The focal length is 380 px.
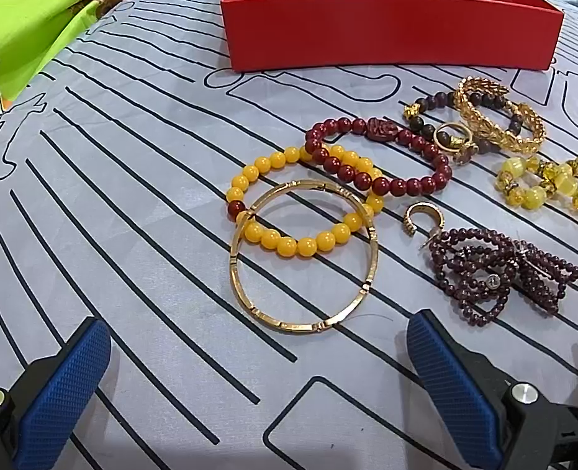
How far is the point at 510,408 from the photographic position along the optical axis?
6.8 cm

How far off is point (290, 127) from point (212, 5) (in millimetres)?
213

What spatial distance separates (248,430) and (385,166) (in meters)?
0.128

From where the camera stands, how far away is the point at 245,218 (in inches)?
5.97

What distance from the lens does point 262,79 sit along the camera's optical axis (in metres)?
0.219

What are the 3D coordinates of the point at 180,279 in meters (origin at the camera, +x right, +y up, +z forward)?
(-0.041, -0.017, 0.141)

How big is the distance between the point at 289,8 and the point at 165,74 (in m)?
0.096

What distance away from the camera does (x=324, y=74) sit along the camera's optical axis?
0.722ft

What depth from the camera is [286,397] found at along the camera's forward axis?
114 millimetres

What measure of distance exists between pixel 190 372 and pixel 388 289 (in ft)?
0.247

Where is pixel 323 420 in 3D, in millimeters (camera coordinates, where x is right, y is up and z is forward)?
(11, -58, 109)

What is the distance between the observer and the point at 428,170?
172 mm

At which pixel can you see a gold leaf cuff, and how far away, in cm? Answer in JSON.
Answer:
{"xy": [501, 111], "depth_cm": 19.7}

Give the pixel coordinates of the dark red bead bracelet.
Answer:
[380, 158]

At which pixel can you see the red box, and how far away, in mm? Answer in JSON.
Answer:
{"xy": [386, 33], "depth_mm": 205}

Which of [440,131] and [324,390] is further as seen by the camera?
[440,131]

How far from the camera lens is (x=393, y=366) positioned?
0.118 meters

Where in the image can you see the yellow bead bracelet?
(293, 201)

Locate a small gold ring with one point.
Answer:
(421, 218)

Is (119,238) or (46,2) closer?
(119,238)

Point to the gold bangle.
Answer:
(303, 257)

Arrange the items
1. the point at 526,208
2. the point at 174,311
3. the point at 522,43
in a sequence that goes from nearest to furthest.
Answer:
the point at 174,311, the point at 526,208, the point at 522,43

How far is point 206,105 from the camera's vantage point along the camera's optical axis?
0.206m
